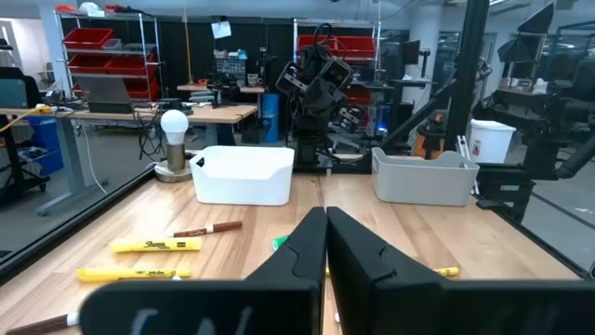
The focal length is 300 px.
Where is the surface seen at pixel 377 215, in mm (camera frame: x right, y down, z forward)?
(144, 83, 558)

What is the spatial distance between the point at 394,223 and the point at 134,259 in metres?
0.41

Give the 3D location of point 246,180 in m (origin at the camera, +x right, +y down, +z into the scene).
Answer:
(-0.099, 0.018, 0.561)

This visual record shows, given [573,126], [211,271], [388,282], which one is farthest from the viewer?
[573,126]

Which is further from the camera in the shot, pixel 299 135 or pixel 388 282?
pixel 299 135

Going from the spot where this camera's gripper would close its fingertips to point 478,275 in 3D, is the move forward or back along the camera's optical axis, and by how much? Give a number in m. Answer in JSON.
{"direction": "forward", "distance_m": 0.287}

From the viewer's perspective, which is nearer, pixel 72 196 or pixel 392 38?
pixel 72 196

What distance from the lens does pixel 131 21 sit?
12.142ft

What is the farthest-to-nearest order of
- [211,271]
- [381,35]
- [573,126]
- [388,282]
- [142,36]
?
1. [381,35]
2. [142,36]
3. [573,126]
4. [211,271]
5. [388,282]

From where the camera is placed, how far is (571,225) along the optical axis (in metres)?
2.32

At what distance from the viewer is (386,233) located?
1.637ft

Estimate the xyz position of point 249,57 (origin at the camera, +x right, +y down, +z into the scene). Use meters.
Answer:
(-0.669, -1.500, 3.983)

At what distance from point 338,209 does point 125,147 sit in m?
4.40

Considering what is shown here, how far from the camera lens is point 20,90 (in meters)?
1.95

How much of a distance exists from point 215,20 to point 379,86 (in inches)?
88.70

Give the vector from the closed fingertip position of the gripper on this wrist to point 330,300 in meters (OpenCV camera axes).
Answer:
(0.025, 0.131, 0.238)

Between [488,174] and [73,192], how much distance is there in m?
2.96

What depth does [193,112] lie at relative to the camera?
6.936ft

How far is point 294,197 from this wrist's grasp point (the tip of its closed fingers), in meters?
0.52

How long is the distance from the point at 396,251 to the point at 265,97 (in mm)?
3595

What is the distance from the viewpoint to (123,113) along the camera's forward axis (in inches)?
77.09

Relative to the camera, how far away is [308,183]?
2.300 feet

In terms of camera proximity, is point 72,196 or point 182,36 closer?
point 72,196

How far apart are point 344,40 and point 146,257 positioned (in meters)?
4.12

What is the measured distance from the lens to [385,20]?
4101 mm

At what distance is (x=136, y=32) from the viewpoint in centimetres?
373.3

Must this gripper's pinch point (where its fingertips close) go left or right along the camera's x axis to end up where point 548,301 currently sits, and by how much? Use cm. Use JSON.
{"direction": "right", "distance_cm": 1.9}
